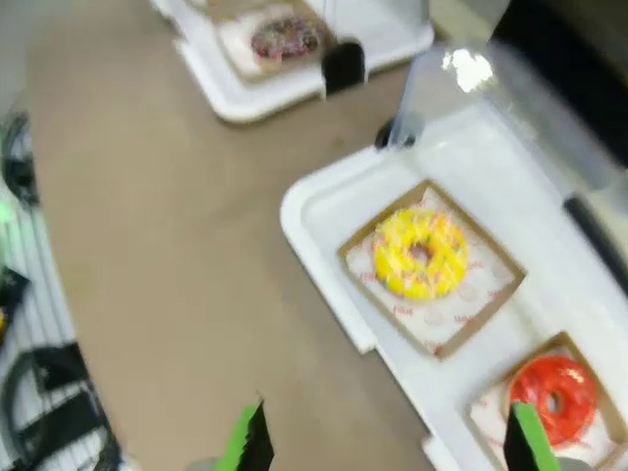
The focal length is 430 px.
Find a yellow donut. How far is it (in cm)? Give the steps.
Position in the image: (414, 230)
Edges: (373, 253), (466, 253)
Size in the image = 466 - 373 = 93 px
True size ≈ 9.2 cm
Depth = focal length · true size / size in the image = 430 · 9.2 / 93 = 42.5 cm
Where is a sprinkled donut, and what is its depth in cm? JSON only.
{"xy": [294, 37], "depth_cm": 46.0}
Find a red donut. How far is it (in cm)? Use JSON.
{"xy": [551, 382], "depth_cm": 38.0}
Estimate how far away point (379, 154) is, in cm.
44.0
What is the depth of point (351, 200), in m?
0.437
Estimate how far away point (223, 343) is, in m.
0.398
